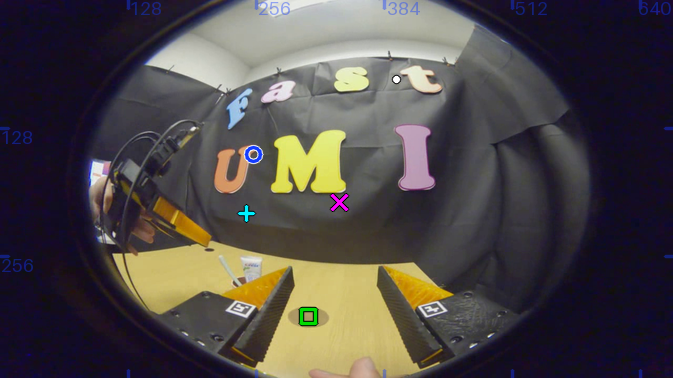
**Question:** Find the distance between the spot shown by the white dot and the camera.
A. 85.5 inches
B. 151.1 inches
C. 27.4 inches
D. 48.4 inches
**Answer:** C

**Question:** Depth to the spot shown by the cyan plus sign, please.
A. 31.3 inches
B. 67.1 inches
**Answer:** A

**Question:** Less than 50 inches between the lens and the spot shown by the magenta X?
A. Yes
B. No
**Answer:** A

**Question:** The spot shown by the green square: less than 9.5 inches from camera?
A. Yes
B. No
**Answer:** B

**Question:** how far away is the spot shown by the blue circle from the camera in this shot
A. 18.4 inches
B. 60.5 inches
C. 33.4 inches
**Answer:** C

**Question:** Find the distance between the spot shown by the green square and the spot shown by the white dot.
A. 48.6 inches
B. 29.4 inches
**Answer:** A

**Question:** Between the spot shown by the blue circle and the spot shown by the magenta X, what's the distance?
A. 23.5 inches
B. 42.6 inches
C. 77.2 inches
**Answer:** A

